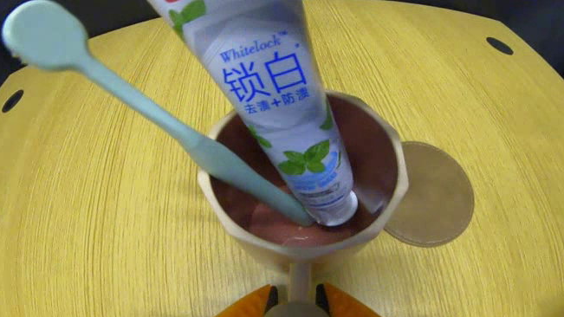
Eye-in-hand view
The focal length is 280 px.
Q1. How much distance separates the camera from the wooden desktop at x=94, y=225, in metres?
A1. 0.20 m

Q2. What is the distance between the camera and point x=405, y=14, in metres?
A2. 0.37 m

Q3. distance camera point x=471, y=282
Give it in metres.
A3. 0.15 m

